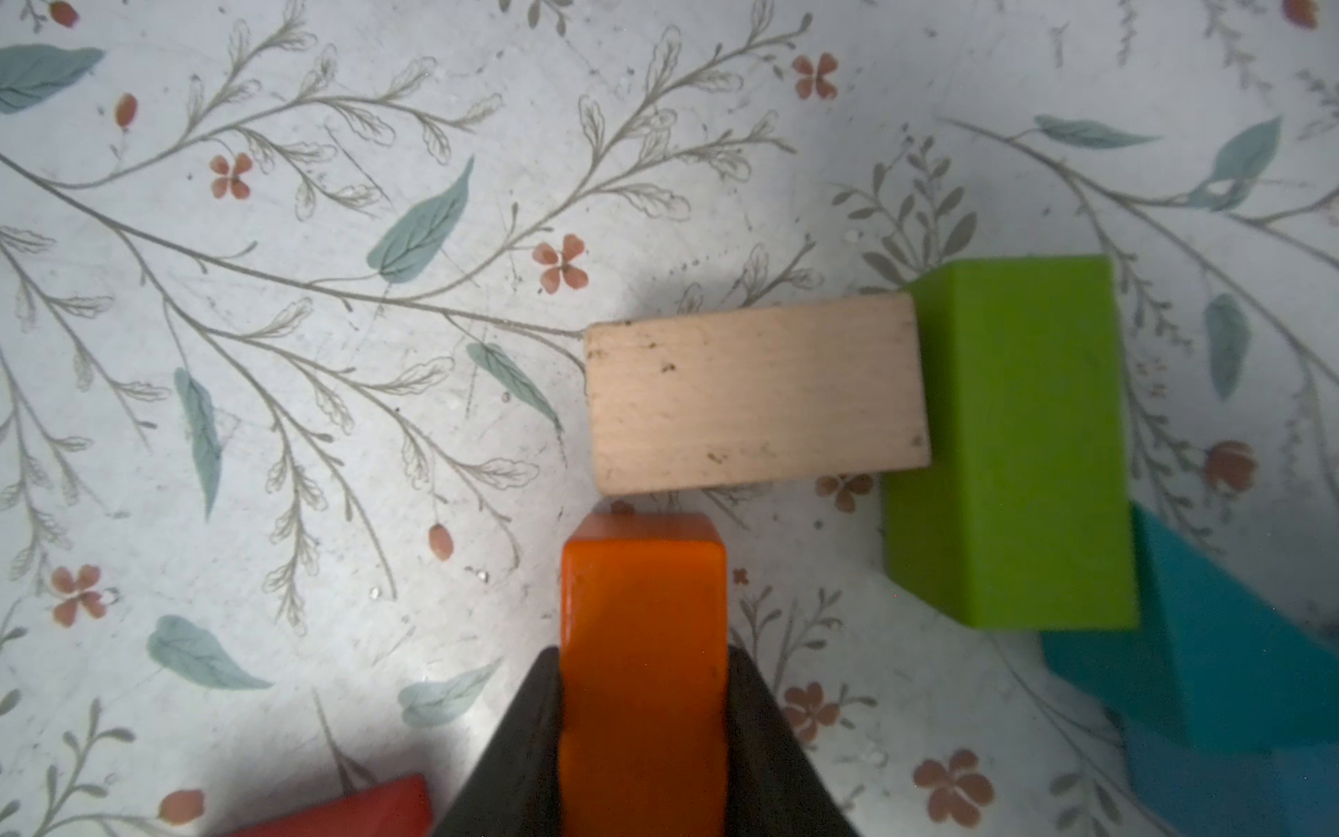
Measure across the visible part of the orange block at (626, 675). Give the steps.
Real size ≈ 2.7 cm
Endpoints: (562, 675), (727, 675)
Size in the image = 727 - 562 = 165 px
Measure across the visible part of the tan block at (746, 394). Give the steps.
Real size ≈ 5.9 cm
Endpoints: (589, 409), (921, 379)
Size in the image = √((921 - 589)² + (409 - 379)²) = 333 px
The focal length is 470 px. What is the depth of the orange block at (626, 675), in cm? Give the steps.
Depth = focal length · real size / size in the image = 470 · 2.7 / 165 = 7.7 cm
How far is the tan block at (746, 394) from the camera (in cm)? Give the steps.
Depth = focal length · real size / size in the image = 470 · 5.9 / 333 = 8.3 cm
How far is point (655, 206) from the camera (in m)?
0.115
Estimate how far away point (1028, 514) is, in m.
0.080
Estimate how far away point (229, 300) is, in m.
0.117
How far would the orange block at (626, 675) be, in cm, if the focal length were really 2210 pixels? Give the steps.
Depth = focal length · real size / size in the image = 2210 · 2.7 / 165 = 36.2 cm
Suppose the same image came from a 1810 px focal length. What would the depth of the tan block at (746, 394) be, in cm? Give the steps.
Depth = focal length · real size / size in the image = 1810 · 5.9 / 333 = 32.1 cm
